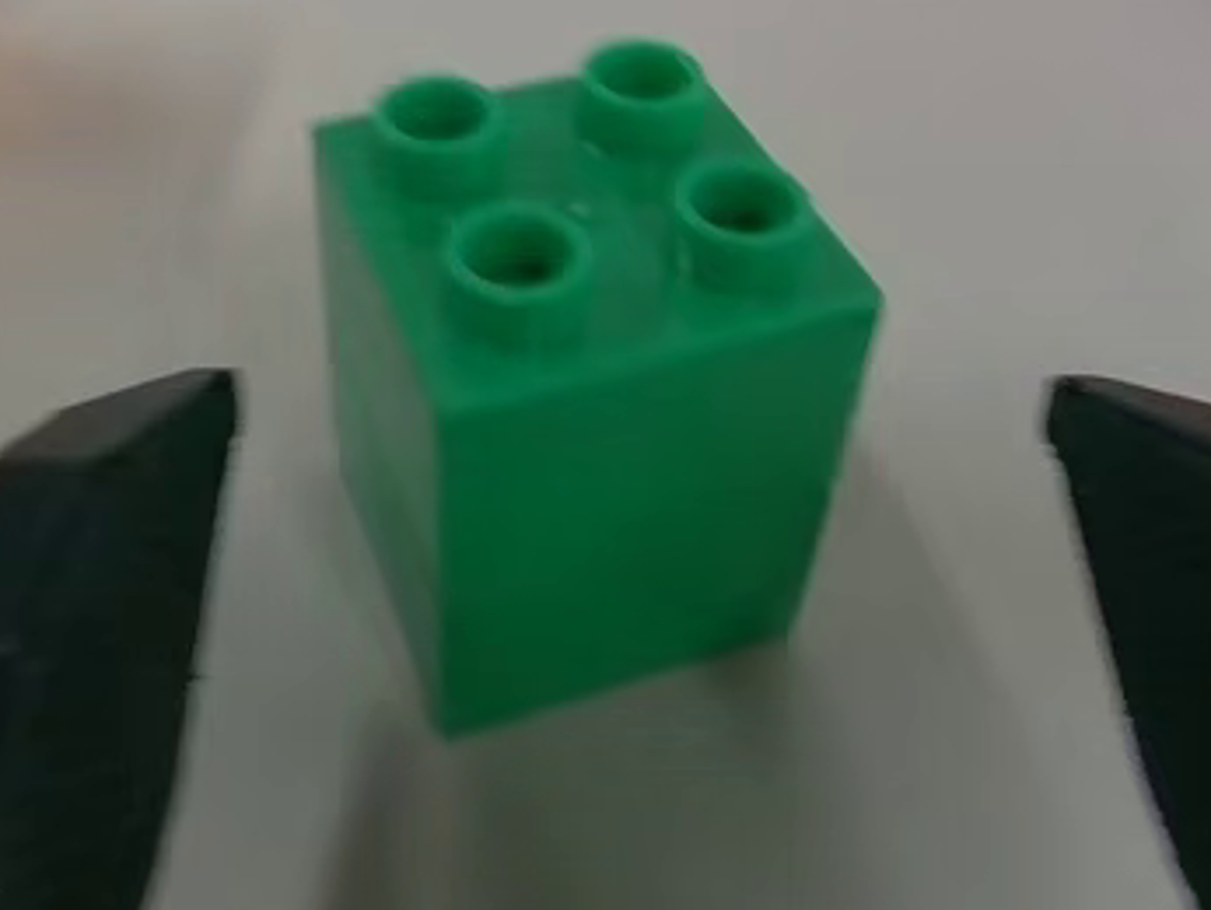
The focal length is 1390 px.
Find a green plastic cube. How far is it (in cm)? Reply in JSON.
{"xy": [596, 358], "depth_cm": 9.0}
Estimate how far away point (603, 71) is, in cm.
10.9
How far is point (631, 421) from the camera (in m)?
0.093
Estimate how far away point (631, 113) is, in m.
0.105
